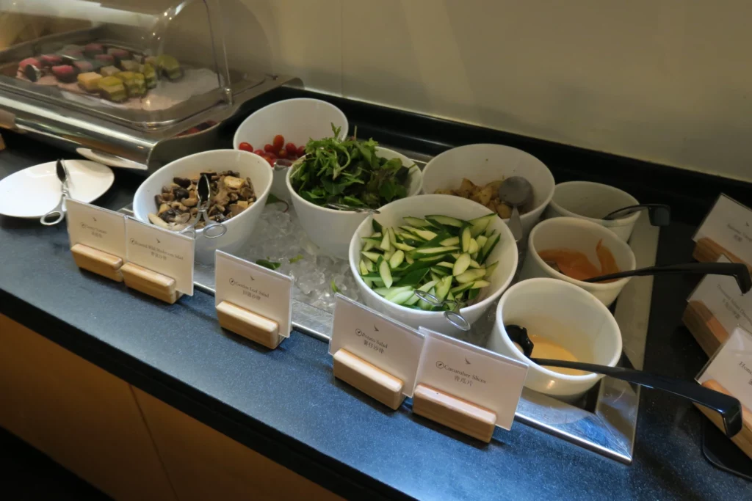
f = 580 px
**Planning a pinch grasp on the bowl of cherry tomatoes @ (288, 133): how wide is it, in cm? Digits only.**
20.8

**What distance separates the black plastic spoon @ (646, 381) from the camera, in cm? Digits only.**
61.9

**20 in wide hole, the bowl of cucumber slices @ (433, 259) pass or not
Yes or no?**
yes

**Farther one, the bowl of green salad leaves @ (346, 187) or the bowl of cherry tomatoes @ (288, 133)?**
bowl of cherry tomatoes

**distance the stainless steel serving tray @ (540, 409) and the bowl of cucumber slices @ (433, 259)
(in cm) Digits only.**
24.6

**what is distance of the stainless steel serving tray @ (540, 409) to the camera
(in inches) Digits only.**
26.7

